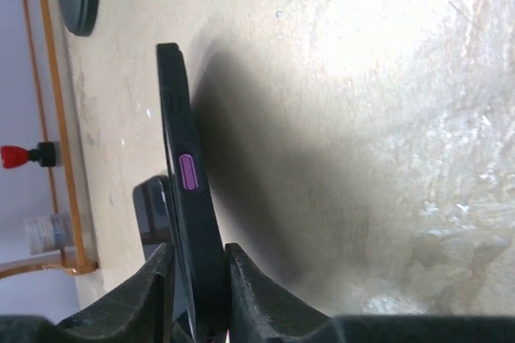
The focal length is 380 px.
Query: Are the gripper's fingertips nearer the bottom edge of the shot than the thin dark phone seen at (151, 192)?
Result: Yes.
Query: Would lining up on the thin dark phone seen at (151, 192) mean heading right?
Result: No.
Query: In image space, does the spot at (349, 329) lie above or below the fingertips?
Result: In the image, the spot at (349, 329) is below the fingertips.
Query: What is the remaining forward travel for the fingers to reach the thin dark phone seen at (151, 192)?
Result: That'd be 10.6 centimetres.
